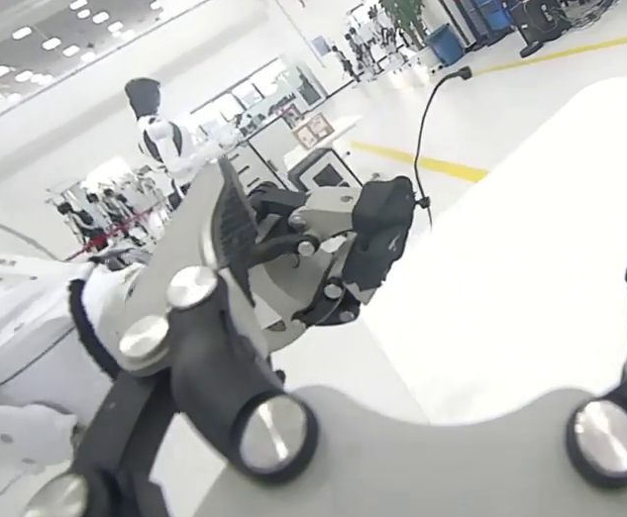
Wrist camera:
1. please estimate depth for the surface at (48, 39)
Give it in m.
6.6
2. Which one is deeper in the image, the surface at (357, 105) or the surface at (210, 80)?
surface at (210, 80)
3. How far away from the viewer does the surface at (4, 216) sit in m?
7.1
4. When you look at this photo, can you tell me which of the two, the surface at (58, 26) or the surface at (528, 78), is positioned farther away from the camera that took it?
surface at (58, 26)
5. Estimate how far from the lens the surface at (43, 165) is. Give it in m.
6.9
